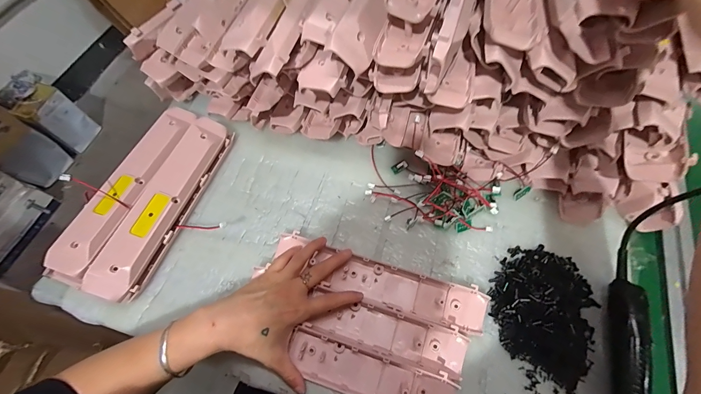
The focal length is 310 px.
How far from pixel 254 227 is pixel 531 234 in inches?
15.44

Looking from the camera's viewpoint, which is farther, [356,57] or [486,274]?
[486,274]

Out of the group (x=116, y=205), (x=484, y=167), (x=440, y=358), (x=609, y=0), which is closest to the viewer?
(x=609, y=0)

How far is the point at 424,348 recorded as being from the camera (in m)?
0.376

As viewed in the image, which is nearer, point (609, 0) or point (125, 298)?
point (609, 0)

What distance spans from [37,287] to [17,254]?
1.187 m

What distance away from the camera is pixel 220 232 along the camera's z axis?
0.442 m

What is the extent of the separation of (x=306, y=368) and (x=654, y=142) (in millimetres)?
493

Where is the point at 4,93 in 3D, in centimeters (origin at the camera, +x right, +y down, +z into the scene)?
(-138.5, -41.4, 125.0)

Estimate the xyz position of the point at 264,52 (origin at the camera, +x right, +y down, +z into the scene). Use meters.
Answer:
(-0.099, -0.166, 0.360)

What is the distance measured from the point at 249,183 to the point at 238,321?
8.71 inches

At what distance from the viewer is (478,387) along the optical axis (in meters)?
0.363

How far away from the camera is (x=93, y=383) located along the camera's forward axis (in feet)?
0.940

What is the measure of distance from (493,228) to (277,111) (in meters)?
0.374

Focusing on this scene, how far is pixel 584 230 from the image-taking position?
0.440 metres

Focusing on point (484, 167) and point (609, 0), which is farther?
point (484, 167)

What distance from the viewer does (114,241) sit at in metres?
0.391

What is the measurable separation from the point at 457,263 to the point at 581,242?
0.176 m

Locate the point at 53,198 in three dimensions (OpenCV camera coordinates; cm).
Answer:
(-123.6, 0.6, 130.3)

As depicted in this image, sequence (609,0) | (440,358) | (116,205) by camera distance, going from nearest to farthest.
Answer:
(609,0) < (440,358) < (116,205)

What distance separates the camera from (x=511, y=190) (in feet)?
1.524

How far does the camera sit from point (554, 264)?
41.2 centimetres

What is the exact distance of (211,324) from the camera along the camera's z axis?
12.25 inches
